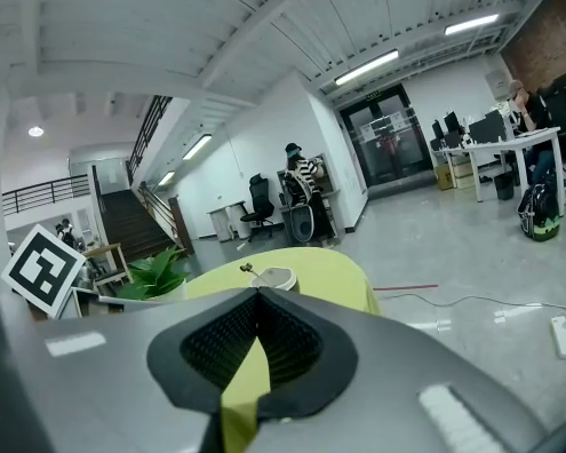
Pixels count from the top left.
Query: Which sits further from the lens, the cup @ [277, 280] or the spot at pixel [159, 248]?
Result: The spot at pixel [159, 248]
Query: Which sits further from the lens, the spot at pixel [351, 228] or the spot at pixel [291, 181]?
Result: The spot at pixel [351, 228]
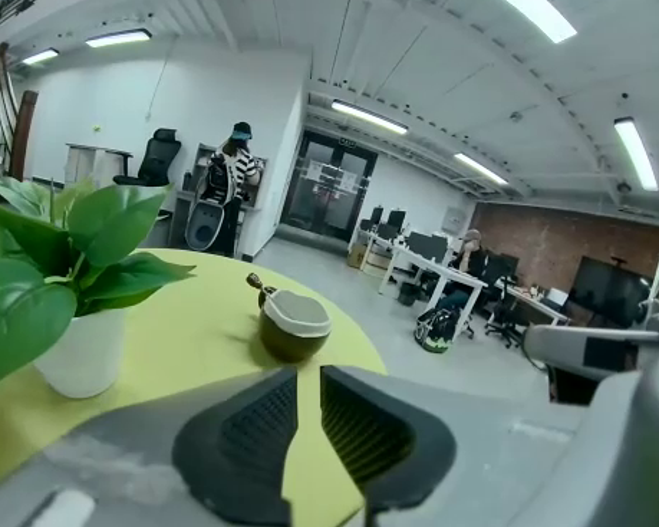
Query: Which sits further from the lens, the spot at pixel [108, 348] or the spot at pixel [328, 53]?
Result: The spot at pixel [328, 53]
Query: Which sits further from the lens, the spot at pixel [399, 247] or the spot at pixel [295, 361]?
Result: The spot at pixel [399, 247]
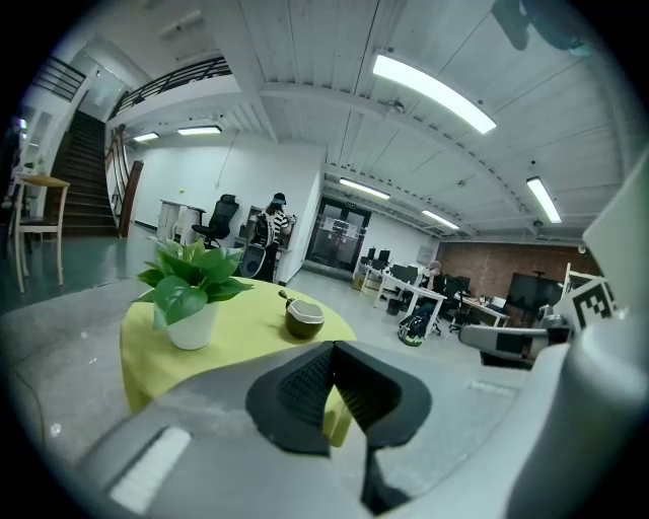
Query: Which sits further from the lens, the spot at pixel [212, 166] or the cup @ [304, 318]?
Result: The spot at pixel [212, 166]
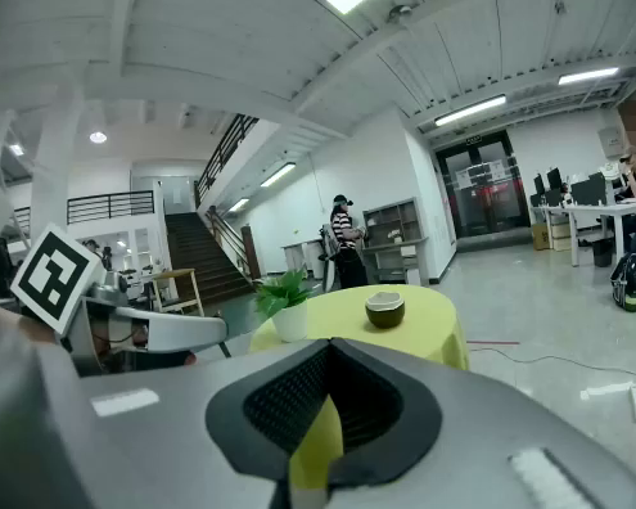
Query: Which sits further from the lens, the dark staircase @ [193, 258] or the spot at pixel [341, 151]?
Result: The dark staircase @ [193, 258]
